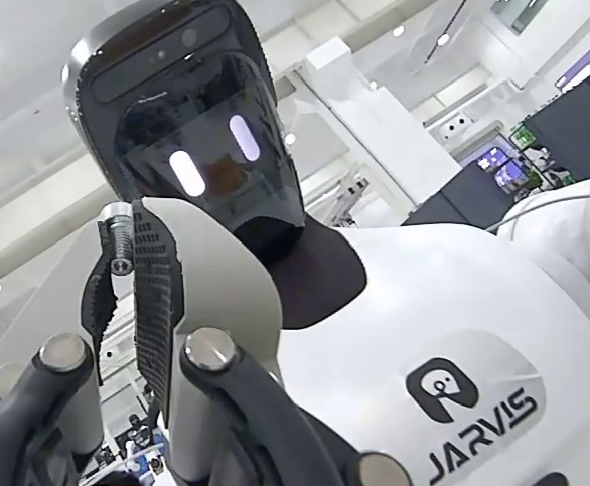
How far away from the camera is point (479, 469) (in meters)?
0.268

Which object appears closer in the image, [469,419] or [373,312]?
[469,419]

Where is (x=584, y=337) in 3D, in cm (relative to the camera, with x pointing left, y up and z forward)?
(-16.4, -5.5, 32.4)

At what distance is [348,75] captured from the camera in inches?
191.92

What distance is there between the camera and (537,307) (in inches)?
12.94

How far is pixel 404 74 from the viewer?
678.4 cm

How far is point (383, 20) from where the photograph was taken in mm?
5245

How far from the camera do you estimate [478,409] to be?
28.0 cm

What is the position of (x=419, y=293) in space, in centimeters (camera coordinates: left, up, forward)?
(-7.5, -3.3, 33.7)

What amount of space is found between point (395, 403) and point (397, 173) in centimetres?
451.7

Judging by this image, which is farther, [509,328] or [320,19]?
[320,19]

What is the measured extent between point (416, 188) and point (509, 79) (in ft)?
10.675

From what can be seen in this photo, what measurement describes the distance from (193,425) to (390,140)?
488.2 cm

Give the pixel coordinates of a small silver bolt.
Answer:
(116, 235)

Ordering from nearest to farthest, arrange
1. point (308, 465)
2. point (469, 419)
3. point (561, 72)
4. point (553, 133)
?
point (308, 465) < point (469, 419) < point (553, 133) < point (561, 72)

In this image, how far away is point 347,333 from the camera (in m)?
0.321

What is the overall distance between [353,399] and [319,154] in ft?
17.753

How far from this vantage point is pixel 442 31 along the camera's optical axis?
6.701 m
